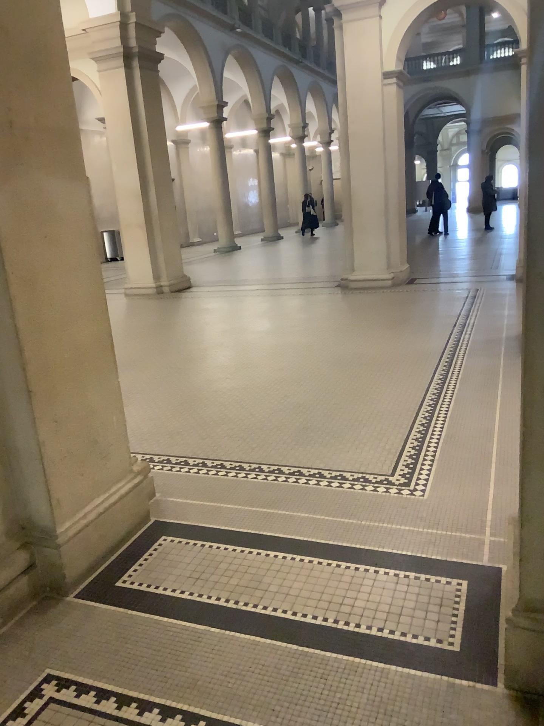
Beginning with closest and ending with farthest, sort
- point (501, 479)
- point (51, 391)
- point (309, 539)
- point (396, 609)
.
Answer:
point (396, 609) < point (51, 391) < point (309, 539) < point (501, 479)

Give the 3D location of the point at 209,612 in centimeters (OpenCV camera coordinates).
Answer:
(-23, 97, 226)

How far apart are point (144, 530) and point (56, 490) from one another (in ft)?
2.04

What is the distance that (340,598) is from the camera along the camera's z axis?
7.50ft

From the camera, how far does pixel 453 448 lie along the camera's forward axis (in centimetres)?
350

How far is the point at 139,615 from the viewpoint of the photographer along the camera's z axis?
2281 millimetres

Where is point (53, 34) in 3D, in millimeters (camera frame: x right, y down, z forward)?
(-849, -1255, 2346)

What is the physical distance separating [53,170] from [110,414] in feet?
3.61

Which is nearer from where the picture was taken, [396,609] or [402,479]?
[396,609]

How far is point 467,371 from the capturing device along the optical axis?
4789mm

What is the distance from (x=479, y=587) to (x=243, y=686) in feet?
3.17

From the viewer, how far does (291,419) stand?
4172mm

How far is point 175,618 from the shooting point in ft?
7.37

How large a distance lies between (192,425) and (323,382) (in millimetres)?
1176

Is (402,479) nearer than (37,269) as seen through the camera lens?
No

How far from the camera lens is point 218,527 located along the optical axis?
2891 mm

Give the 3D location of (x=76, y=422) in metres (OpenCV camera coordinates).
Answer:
(-0.83, 0.29, 2.56)

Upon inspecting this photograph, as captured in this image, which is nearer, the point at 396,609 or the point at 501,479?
the point at 396,609

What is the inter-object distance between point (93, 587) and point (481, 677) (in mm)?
1520

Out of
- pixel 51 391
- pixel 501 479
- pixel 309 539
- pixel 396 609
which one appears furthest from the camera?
pixel 501 479

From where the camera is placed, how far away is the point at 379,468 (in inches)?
132

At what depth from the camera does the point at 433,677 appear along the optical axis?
188 centimetres

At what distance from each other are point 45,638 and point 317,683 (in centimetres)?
102
